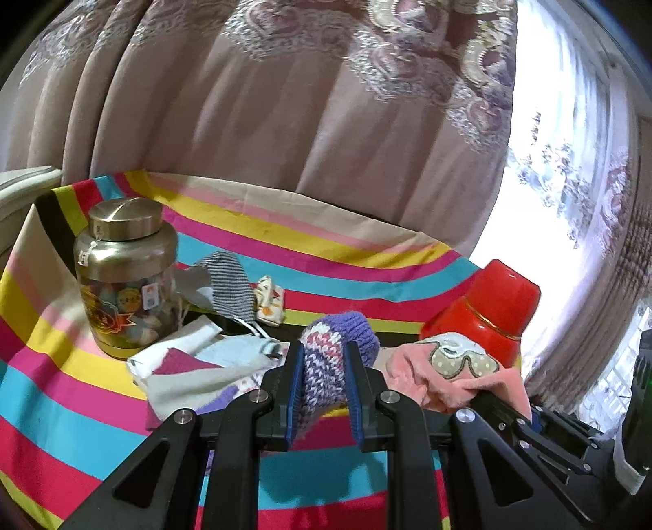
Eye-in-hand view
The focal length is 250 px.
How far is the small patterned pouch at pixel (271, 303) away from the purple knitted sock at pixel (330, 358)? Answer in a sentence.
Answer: The distance of the small patterned pouch at pixel (271, 303) from the purple knitted sock at pixel (330, 358) is about 29.4 cm.
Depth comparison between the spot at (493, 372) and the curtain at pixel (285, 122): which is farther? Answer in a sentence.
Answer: Measured from the camera, the farther of the spot at (493, 372) and the curtain at pixel (285, 122) is the curtain at pixel (285, 122).
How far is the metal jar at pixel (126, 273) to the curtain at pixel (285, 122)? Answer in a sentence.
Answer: distance from the metal jar at pixel (126, 273) to the curtain at pixel (285, 122) is roughly 42.1 cm
